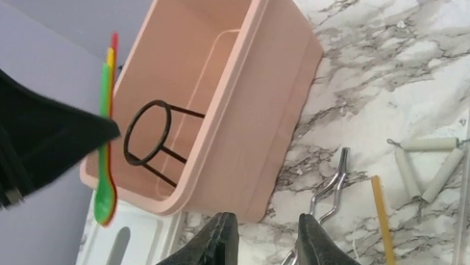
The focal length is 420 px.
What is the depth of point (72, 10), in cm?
76.3
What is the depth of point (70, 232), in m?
0.770
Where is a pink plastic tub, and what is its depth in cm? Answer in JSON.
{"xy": [201, 44], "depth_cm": 59.8}
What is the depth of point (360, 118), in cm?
46.6
